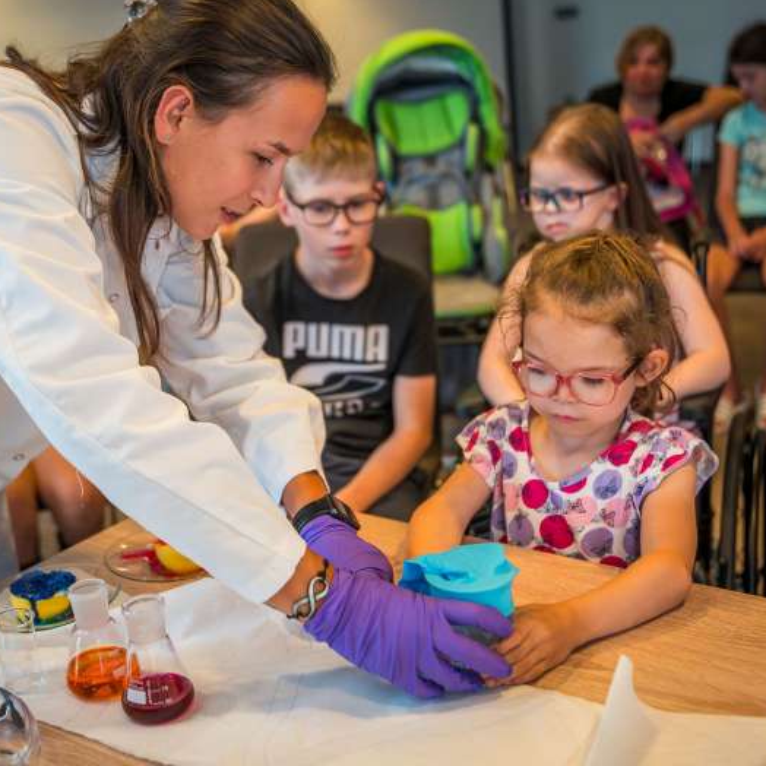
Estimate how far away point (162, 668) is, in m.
1.030
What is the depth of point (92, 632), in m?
1.082
